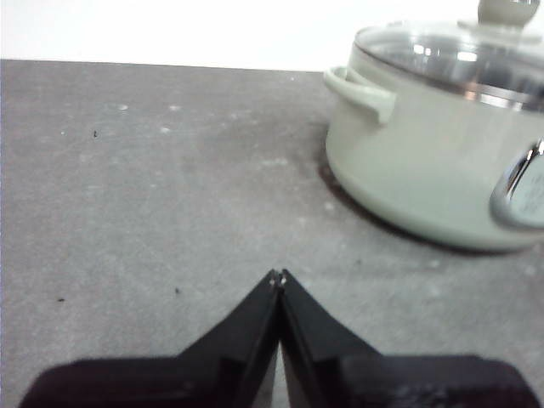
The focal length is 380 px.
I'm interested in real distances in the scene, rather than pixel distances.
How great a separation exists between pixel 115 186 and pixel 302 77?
1.544 feet

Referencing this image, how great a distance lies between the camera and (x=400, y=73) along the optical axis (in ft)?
0.96

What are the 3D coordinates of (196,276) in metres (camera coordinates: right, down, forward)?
(-0.060, 0.053, 0.282)

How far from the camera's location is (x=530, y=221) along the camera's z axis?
0.967ft

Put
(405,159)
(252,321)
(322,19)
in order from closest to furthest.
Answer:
(252,321) → (405,159) → (322,19)

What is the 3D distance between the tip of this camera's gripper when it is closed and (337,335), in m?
0.05

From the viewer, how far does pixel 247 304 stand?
103 millimetres

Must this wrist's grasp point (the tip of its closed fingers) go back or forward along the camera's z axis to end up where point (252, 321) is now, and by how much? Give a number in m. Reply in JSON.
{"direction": "back", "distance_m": 0.039}

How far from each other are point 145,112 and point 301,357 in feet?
1.58

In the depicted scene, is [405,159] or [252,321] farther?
[405,159]

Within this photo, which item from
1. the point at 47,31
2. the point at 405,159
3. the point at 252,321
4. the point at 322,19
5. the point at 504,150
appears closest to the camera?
the point at 252,321

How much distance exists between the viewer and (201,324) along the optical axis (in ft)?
0.82

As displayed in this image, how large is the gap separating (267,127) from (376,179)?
226mm

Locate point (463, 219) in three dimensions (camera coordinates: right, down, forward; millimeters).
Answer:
(147, 12, 307)

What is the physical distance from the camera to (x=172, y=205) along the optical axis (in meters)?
0.35

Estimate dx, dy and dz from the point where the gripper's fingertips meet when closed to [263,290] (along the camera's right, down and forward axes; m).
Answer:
(-0.004, -0.002, -0.020)

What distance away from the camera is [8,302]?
0.24m

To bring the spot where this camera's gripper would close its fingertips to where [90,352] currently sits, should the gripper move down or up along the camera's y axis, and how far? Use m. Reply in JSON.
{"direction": "down", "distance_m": 0.058}

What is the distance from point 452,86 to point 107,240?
0.914 ft

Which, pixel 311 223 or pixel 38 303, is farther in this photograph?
pixel 311 223

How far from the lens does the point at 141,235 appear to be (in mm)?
309

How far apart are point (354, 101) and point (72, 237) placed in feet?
0.79

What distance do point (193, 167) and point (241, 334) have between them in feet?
1.10

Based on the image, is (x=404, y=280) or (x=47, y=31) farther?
(x=47, y=31)

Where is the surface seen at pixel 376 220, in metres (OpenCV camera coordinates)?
(0.094, 0.015, 0.370)

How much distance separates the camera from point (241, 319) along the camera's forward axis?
0.311ft

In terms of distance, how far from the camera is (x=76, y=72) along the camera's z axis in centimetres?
58.7
